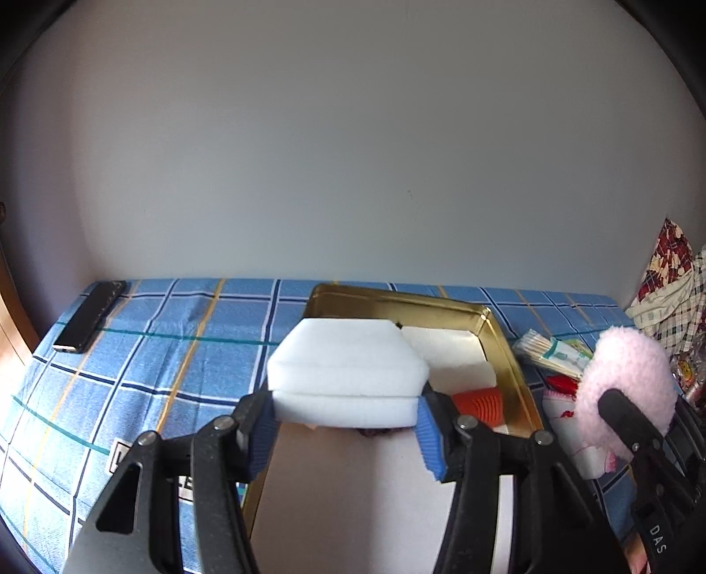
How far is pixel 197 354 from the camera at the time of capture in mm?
239

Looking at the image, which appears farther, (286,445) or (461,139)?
(461,139)

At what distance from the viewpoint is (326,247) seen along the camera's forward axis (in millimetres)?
340

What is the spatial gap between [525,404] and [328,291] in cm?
21.0

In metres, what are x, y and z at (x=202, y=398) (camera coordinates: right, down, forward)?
(-0.123, 0.085, 0.198)

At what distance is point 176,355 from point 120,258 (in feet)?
0.765

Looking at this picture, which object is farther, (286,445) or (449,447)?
(286,445)

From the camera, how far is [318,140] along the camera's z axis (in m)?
0.263

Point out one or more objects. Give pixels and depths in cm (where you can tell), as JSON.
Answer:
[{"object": "white sponge block", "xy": [347, 373], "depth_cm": 9.5}, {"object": "black phone", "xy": [91, 322]}, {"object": "gold tray", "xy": [508, 349], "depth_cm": 21.0}, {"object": "blue checked cloth", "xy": [177, 349], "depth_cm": 23.9}]

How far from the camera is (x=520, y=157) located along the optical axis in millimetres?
274

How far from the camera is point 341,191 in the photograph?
0.300 m

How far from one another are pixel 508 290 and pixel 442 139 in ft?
0.871

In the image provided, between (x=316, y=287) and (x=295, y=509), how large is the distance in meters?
0.193

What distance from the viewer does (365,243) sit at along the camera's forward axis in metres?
0.341

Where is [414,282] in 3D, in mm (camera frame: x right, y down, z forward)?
(99, -25, 378)

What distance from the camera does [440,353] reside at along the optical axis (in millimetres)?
258

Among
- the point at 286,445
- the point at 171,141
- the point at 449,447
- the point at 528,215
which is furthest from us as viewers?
the point at 528,215

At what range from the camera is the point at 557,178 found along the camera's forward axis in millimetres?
285
